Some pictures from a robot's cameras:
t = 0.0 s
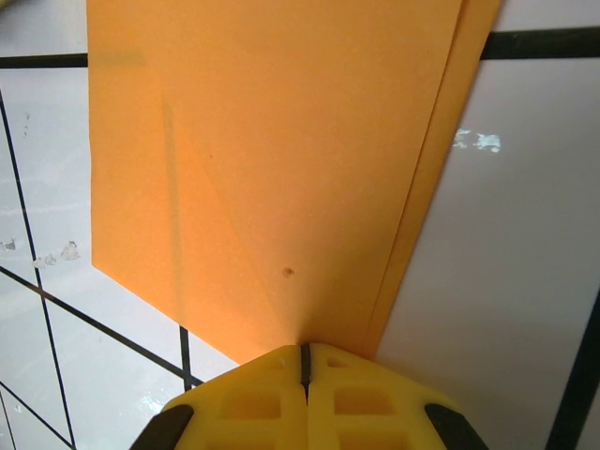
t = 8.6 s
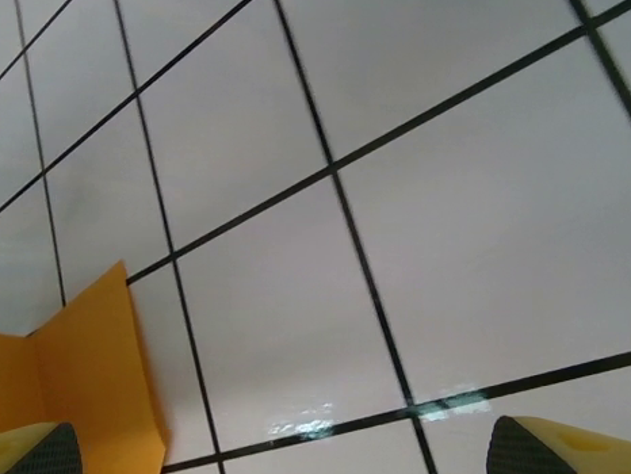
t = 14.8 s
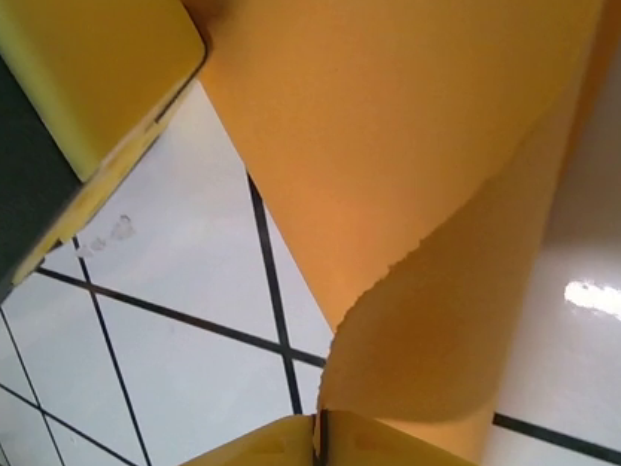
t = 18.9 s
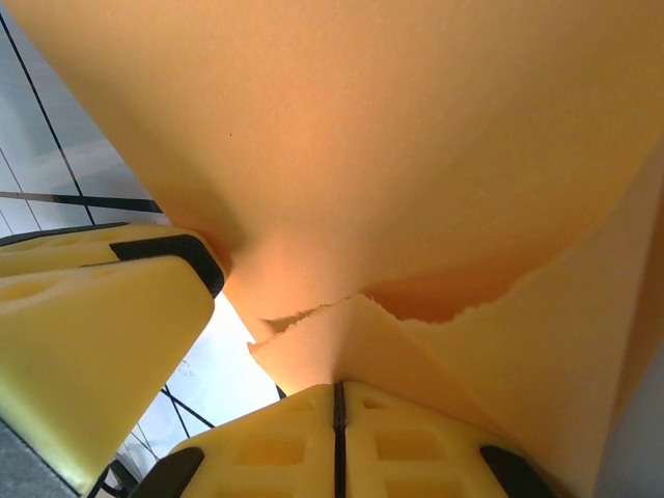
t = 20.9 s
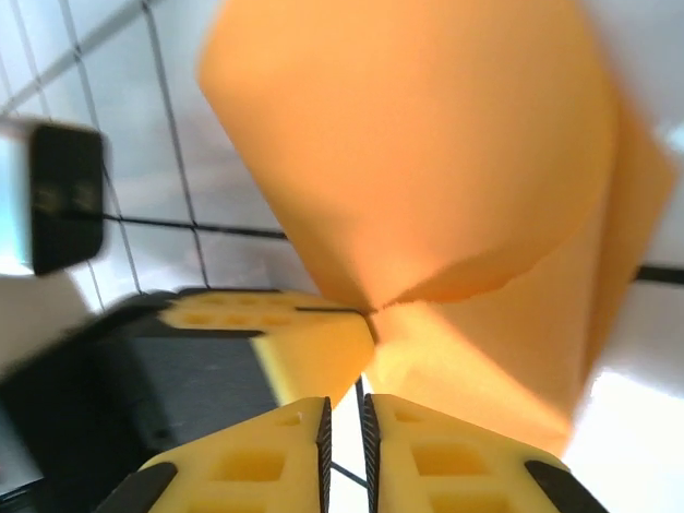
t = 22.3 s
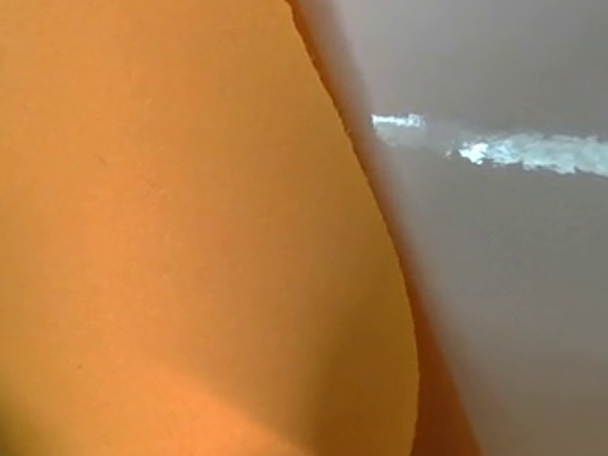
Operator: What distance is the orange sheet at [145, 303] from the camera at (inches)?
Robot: 4.6 inches.
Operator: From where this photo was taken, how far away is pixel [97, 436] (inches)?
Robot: 5.2 inches.
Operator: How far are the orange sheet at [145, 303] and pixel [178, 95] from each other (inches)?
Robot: 1.4 inches.
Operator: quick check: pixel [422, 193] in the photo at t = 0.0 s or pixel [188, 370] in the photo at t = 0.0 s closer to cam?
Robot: Pixel [422, 193] in the photo at t = 0.0 s.
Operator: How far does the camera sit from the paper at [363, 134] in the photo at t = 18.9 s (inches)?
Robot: 2.4 inches.
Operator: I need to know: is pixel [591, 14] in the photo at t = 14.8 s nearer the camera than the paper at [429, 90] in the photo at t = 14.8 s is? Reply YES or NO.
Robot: YES.
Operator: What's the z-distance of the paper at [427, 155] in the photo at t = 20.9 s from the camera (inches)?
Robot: 4.4 inches.
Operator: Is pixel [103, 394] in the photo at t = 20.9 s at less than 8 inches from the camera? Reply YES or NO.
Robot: YES.
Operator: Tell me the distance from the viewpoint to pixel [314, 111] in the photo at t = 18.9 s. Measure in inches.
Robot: 2.6 inches.
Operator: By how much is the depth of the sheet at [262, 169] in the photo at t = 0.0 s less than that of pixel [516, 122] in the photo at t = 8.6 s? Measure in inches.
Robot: 4.0 inches.
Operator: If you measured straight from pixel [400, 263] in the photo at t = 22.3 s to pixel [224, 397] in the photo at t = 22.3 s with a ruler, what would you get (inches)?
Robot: 1.5 inches.
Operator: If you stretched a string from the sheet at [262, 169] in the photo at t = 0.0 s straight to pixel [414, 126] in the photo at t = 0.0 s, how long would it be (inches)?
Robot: 1.4 inches.
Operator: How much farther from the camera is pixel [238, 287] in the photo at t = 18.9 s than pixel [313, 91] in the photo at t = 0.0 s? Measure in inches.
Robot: 1.3 inches.
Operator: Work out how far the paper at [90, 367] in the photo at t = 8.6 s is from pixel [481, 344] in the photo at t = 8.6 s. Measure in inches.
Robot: 8.7 inches.
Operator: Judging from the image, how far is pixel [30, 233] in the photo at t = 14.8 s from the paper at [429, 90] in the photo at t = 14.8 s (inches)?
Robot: 3.0 inches.
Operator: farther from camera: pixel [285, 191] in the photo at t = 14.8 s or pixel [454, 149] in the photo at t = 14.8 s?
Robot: Pixel [285, 191] in the photo at t = 14.8 s.
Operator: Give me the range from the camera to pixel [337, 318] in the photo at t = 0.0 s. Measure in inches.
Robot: 3.4 inches.
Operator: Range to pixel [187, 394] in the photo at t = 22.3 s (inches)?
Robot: 4.6 inches.
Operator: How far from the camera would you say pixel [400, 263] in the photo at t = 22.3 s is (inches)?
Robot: 3.6 inches.
